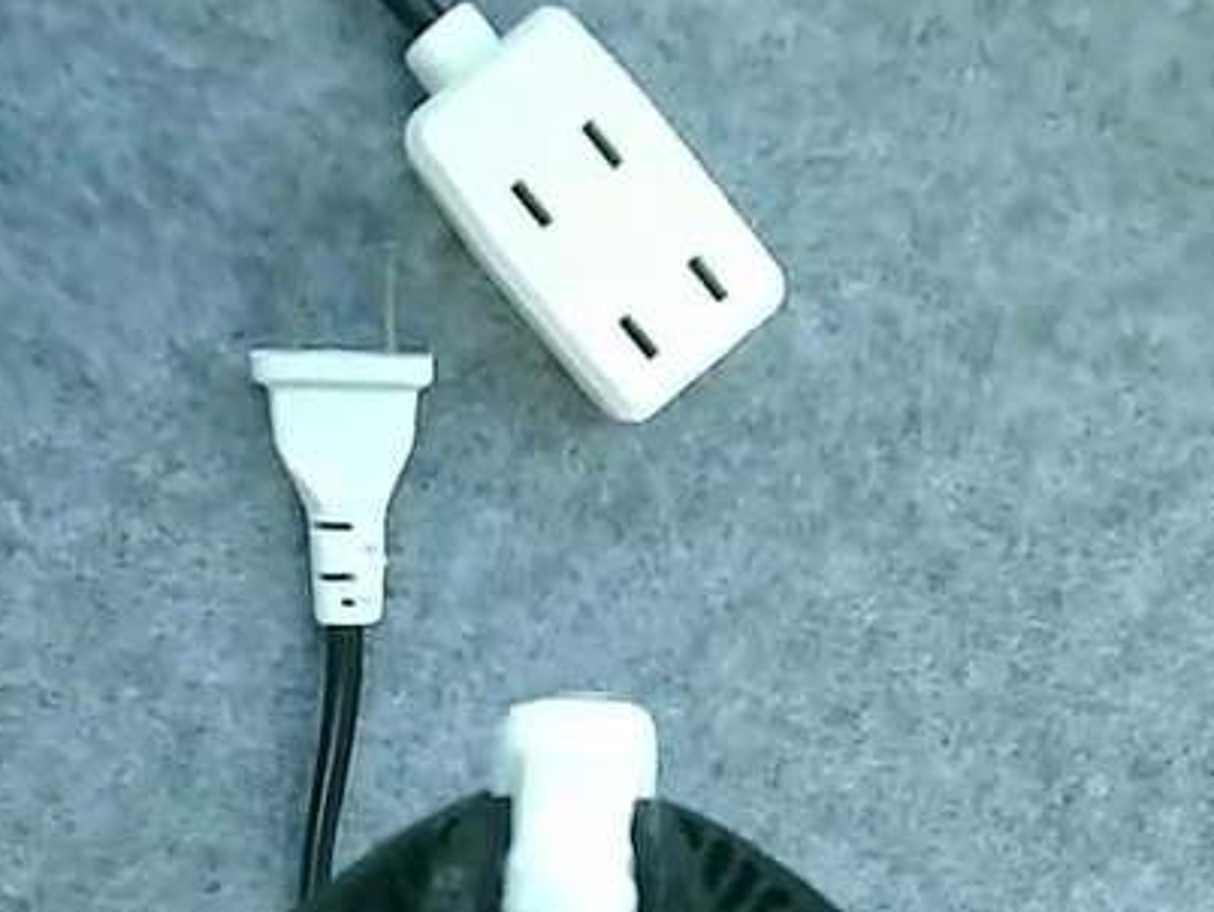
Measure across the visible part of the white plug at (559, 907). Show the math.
True size ≈ 1.1 cm
Edge pixels: (502, 907), (635, 907)
Apparent size = 635 - 502 = 133 px
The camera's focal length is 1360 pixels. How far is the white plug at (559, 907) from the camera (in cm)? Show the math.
Depth = focal length * true size / apparent size = 1360 * 1.1 / 133 = 11.2 cm
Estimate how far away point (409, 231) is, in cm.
19.3
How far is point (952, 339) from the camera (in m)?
0.214
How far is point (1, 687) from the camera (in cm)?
19.4
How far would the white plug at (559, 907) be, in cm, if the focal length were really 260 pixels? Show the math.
Depth = focal length * true size / apparent size = 260 * 1.1 / 133 = 2.2 cm
